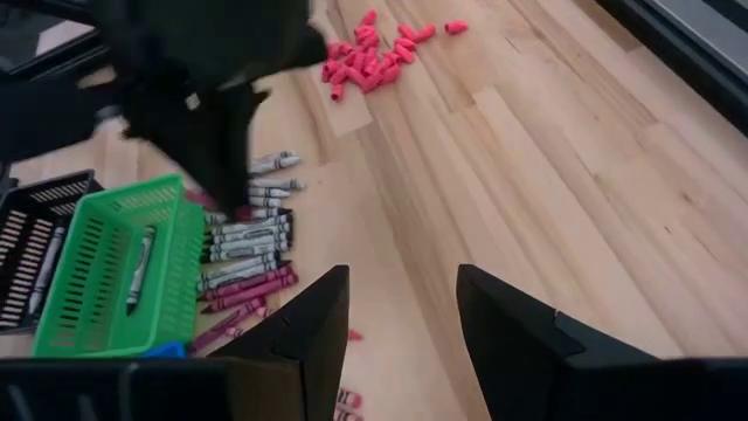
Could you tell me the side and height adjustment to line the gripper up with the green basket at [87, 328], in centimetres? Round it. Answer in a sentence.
Relative to where the gripper currently aims, the green basket at [87, 328] lies 26 centimeters to the left and 16 centimeters down.
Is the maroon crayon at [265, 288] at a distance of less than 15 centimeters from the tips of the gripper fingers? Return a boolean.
false
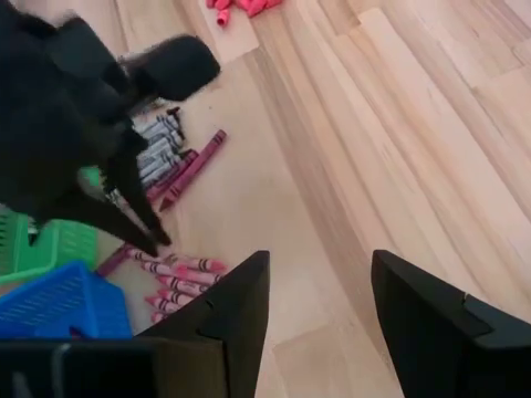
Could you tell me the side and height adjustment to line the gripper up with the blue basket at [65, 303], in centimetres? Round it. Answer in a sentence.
Relative to where the gripper currently aims, the blue basket at [65, 303] lies 20 centimeters to the left and 13 centimeters down.
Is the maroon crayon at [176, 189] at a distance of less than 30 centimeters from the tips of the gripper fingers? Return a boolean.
true
